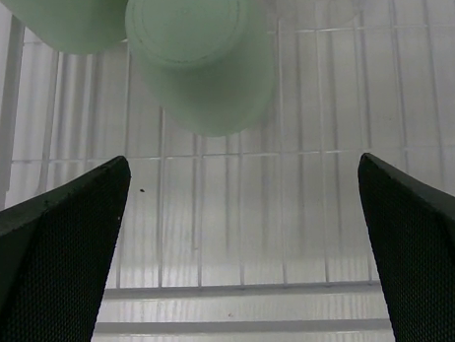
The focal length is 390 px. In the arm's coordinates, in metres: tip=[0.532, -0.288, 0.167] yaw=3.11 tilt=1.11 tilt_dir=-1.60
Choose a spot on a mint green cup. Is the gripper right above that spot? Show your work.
Mint green cup: pixel (201, 44)
Going straight down, the gripper lands at: (246, 183)
Error right in the image: about -0.015 m
Error up in the image: about 0.047 m
Image right, in the arm's axes = (cos(yaw), sin(yaw)) = (cos(3.11), sin(3.11)) = (-1.000, 0.032)
Image up, in the arm's axes = (-sin(yaw), cos(yaw)) = (-0.032, -1.000)
Move = error right * image right + error up * image up = -0.015 * (-1.000, 0.032) + 0.047 * (-0.032, -1.000) = (0.013, -0.047) m
New position = tip + move = (0.532, -0.288) + (0.013, -0.047) = (0.545, -0.335) m
Distance to move = sqrt(0.013^2 + (-0.047)^2) = 0.049 m
Lined up (within 0.02 m)? 0.049 >= 0.02, so no
